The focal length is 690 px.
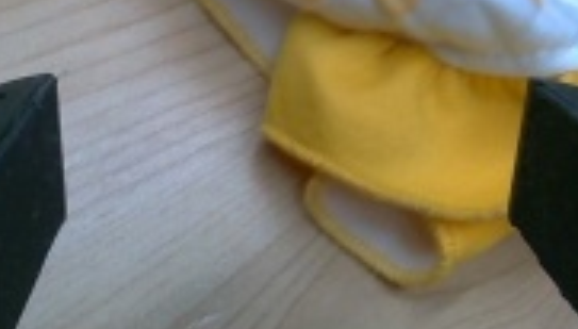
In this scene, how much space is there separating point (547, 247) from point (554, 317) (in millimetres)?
66

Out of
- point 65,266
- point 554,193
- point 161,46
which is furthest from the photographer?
point 161,46

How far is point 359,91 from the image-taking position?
13.9 centimetres

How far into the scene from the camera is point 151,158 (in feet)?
0.477

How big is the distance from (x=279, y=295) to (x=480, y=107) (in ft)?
0.186

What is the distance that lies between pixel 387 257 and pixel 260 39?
0.056 m

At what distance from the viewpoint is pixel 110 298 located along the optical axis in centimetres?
13.1

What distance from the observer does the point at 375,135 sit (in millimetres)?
136

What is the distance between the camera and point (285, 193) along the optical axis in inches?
5.88

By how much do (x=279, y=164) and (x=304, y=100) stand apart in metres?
0.018

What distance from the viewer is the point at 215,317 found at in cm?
13.5

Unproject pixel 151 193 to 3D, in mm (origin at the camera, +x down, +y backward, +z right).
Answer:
(6, -142, -28)

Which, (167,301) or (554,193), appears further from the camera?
(167,301)

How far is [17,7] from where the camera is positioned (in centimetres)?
15.4

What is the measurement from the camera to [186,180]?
14.5 cm

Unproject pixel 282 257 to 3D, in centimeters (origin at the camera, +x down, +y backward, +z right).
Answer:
(1.8, -14.3, -0.2)

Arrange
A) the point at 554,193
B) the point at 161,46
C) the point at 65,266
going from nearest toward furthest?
1. the point at 554,193
2. the point at 65,266
3. the point at 161,46

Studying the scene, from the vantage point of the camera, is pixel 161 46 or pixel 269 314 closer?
pixel 269 314

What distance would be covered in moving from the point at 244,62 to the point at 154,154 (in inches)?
1.28

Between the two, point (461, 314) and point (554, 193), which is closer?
point (554, 193)

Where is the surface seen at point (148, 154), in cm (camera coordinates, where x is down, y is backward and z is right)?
(-0.2, -14.6, -3.0)

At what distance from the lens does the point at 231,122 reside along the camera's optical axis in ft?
0.505
